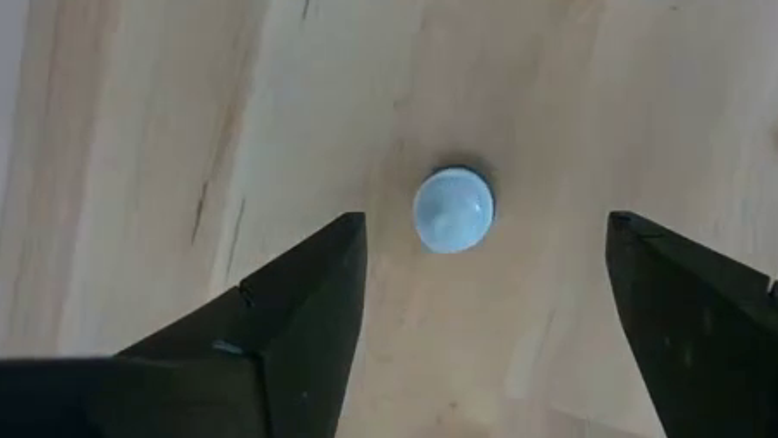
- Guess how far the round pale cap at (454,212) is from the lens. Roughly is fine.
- Approximately 114 millimeters.
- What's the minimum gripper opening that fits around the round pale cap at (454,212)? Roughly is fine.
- Approximately 18 millimeters.
